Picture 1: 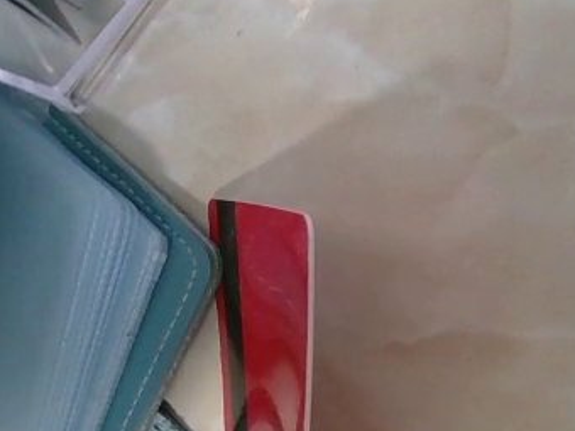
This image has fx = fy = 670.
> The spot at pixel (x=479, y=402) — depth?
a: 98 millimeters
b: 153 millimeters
a
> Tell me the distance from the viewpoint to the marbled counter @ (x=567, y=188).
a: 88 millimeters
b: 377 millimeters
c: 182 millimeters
a
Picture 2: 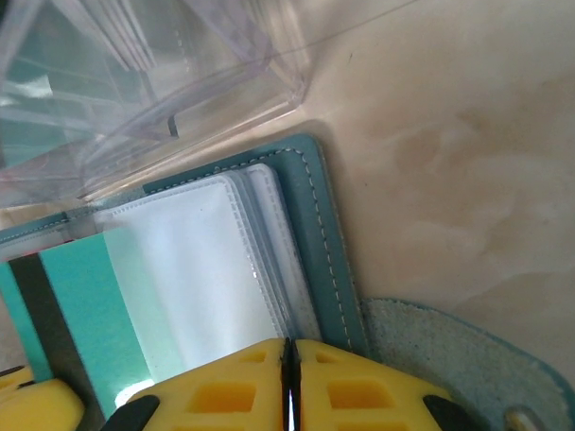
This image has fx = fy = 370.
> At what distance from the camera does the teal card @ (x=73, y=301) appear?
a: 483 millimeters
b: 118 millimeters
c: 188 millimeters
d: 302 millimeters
b
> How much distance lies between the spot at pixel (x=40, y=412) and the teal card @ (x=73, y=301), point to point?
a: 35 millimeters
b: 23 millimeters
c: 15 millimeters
a
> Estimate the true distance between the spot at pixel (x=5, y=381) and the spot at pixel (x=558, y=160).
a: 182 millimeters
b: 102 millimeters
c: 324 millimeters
a
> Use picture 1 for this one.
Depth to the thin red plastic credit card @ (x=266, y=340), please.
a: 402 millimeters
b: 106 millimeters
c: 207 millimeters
b
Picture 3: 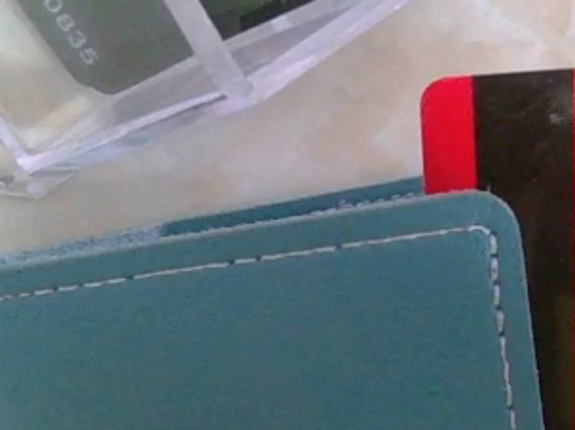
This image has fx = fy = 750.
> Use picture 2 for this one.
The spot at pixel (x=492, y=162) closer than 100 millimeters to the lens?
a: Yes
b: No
a
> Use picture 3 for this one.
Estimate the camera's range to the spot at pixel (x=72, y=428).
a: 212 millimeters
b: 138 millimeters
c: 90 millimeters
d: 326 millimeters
c
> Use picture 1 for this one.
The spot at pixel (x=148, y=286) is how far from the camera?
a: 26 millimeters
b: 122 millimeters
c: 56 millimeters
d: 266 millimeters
b
